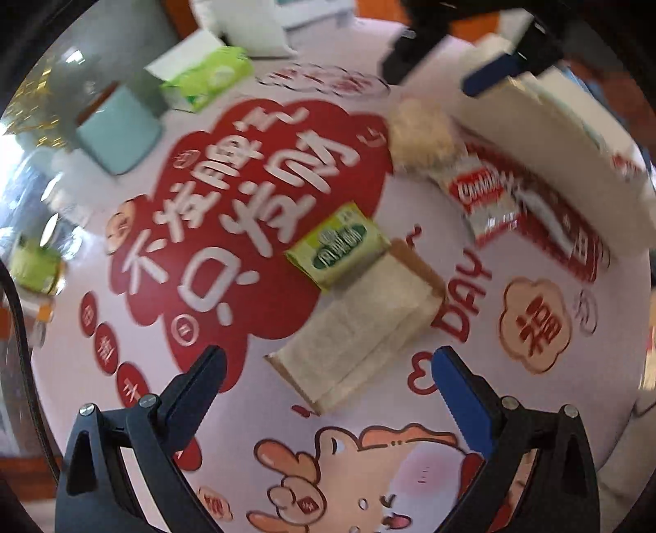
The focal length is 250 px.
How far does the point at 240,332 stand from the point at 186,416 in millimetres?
113

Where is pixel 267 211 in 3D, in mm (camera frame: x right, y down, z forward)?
(-51, -58, 210)

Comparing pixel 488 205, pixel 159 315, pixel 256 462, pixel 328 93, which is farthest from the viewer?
pixel 328 93

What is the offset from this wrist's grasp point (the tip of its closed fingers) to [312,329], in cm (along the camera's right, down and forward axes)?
(-0.9, -0.1, 3.3)

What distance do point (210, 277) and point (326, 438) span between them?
0.156 metres

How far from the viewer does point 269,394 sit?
0.538 feet

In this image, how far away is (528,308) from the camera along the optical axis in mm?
157

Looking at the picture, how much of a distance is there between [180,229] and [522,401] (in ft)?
1.132

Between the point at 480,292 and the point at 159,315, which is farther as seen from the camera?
the point at 159,315

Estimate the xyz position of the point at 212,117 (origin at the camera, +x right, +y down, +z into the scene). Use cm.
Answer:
(-16.0, -22.6, 27.6)

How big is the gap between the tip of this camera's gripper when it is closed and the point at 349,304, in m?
0.041

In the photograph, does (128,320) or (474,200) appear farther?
(128,320)

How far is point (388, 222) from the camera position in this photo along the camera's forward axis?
19.3 cm

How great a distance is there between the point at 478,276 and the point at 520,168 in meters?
0.155

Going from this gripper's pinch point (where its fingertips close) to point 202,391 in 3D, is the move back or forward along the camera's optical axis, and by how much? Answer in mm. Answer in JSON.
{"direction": "back", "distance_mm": 47}

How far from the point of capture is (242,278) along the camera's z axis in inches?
7.62

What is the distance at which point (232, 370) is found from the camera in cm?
17.2

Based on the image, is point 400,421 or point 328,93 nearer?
point 400,421

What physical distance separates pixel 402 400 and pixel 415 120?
0.229 meters

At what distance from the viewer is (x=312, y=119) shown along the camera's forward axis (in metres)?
0.244

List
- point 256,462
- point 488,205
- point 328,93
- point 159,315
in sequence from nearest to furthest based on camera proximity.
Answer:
1. point 256,462
2. point 488,205
3. point 159,315
4. point 328,93

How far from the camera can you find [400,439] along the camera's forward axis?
0.143 m

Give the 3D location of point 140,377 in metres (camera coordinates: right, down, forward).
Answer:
(-0.177, 0.095, 0.178)

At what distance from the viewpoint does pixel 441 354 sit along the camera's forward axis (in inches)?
3.93

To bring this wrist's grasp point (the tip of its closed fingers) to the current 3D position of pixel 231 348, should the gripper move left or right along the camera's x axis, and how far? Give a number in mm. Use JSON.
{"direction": "left", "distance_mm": 72}

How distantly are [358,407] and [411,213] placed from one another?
0.504 feet

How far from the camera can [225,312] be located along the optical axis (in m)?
0.187
